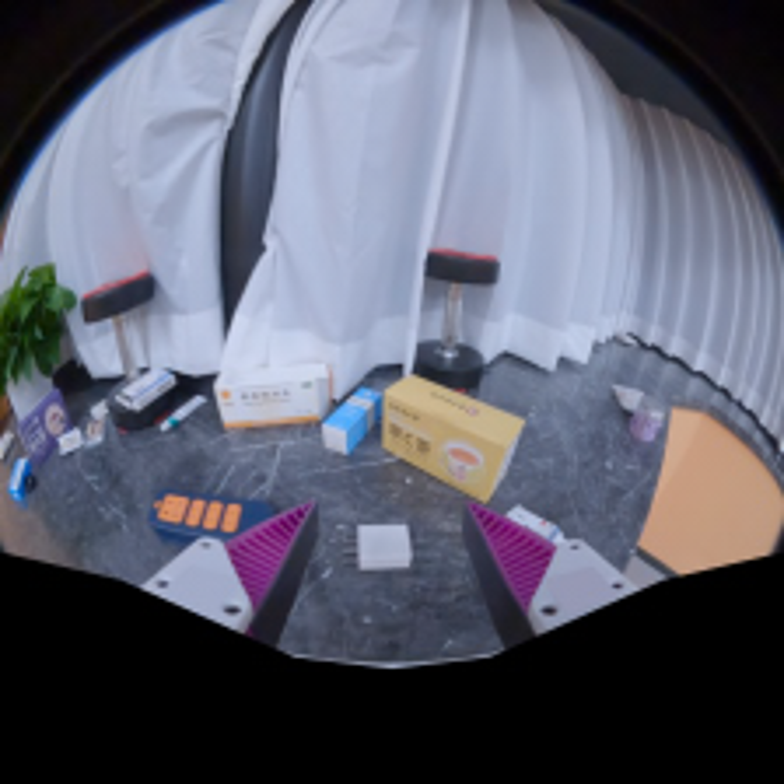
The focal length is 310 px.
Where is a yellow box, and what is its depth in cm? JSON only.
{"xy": [470, 446], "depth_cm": 34.0}
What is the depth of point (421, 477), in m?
0.40
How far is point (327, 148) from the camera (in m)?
0.32
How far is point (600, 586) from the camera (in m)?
0.06
